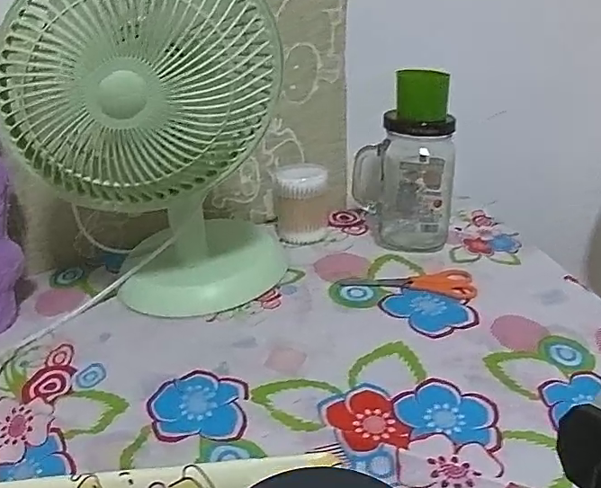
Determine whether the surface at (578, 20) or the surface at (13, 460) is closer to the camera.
surface at (13, 460)
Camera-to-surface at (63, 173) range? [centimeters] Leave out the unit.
39.9
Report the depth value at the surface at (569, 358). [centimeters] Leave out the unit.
40.8
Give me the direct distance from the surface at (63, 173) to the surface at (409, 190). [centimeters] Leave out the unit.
32.6
